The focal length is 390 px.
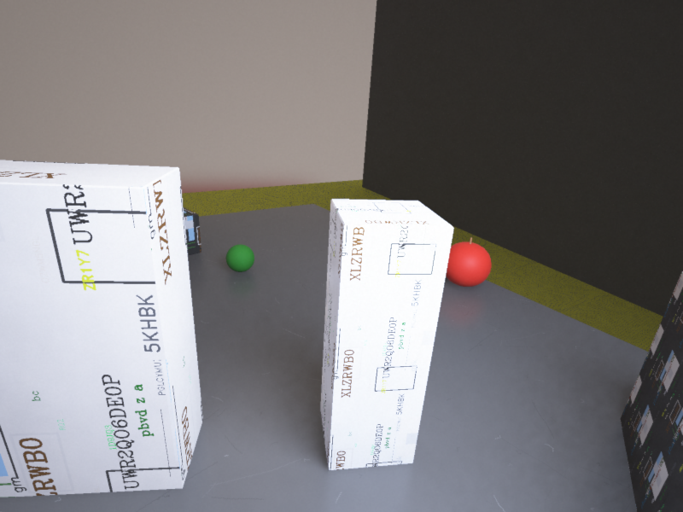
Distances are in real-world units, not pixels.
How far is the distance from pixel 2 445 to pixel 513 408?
40.4cm

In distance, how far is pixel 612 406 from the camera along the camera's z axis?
1.260 ft

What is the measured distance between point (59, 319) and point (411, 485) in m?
0.262

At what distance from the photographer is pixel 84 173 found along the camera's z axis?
0.220 metres

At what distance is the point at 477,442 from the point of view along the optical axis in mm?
332

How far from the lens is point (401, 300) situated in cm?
25.0

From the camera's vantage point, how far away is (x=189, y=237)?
66.7cm

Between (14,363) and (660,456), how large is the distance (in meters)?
0.421

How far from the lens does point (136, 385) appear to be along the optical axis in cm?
24.1

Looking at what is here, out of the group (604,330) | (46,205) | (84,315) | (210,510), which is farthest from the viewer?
(604,330)

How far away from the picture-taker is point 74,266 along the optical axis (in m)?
0.209

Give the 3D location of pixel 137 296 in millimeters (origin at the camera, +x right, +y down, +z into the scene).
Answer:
(-115, 23, 219)

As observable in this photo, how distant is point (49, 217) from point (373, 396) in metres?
0.224

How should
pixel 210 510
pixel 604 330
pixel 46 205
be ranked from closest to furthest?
pixel 46 205, pixel 210 510, pixel 604 330

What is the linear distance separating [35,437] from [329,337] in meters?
0.200

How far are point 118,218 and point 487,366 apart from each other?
1.277 feet

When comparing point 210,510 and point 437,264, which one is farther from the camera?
point 210,510

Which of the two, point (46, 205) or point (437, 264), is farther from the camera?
point (437, 264)

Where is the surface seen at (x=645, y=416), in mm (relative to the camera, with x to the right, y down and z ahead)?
(243, 128, 309)

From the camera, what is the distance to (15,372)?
0.752ft

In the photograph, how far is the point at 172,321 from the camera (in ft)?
0.817

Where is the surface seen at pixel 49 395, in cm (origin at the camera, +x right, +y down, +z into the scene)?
(-17.9, 8.6, 23.7)
